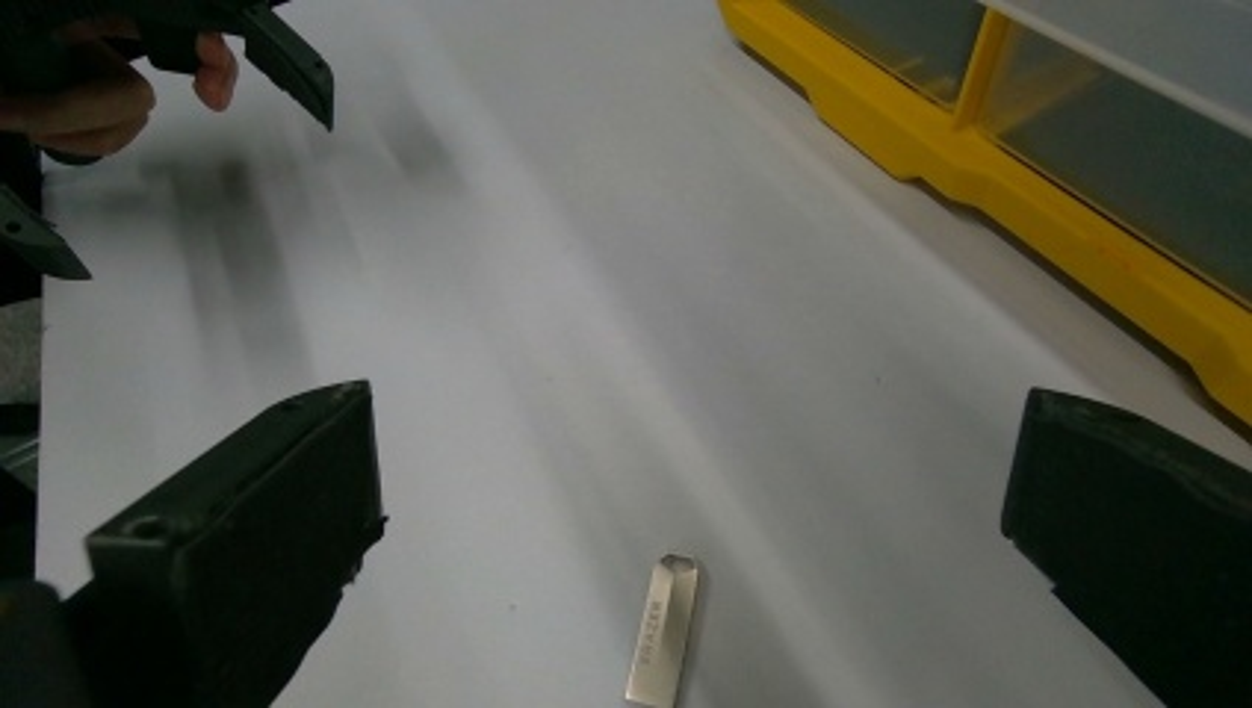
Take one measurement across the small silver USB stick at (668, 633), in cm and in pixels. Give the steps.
Real size ≈ 1.3 cm
Opposite edges: (641, 627), (690, 638)
Apparent size = sqrt((690 - 641)^2 + (638 - 627)^2) = 50 px
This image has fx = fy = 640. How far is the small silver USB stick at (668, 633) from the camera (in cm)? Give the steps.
Depth = focal length * real size / apparent size = 640 * 1.3 / 50 = 16.6 cm
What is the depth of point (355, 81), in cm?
34.0
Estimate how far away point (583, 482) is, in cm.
19.4
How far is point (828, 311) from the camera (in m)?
0.21
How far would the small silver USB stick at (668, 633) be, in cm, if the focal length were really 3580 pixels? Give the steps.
Depth = focal length * real size / apparent size = 3580 * 1.3 / 50 = 93.1 cm
